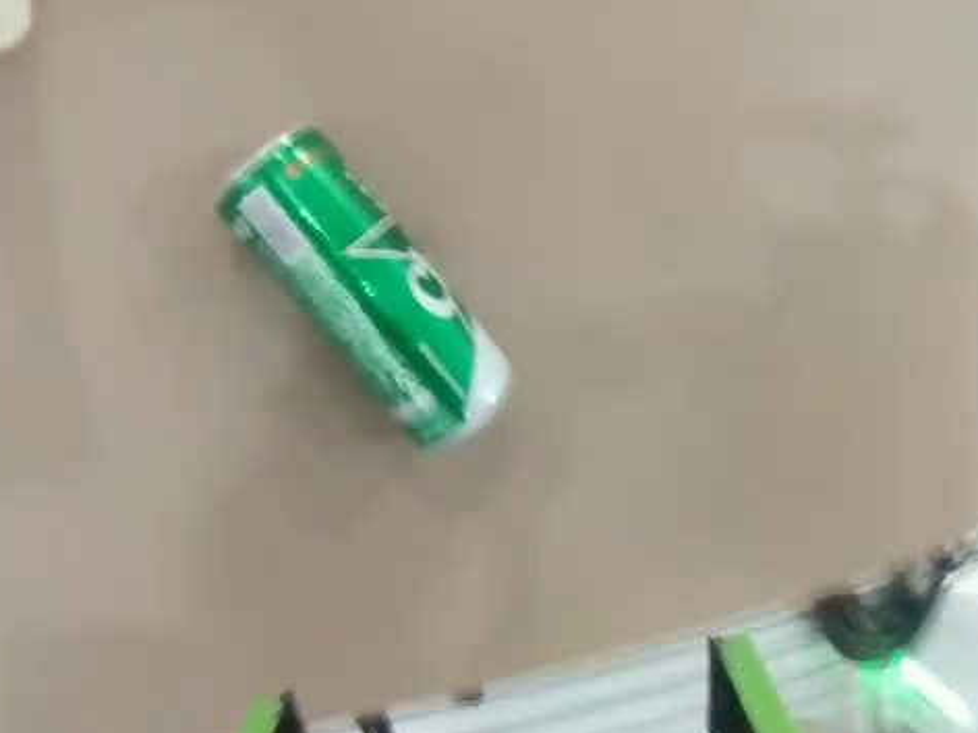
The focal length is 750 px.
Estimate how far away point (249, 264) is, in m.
0.31
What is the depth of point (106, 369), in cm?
30.1
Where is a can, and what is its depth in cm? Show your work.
Position in the image: (361, 315)
Edge pixels: (254, 156), (488, 422)
Size in the image = sqrt((488 - 254)^2 + (422 - 156)^2) = 354 px
Physical size: about 13.6 cm
Distance = focal length * physical size / size in the image = 750 * 13.6 / 354 = 28.8 cm
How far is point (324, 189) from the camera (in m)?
0.26
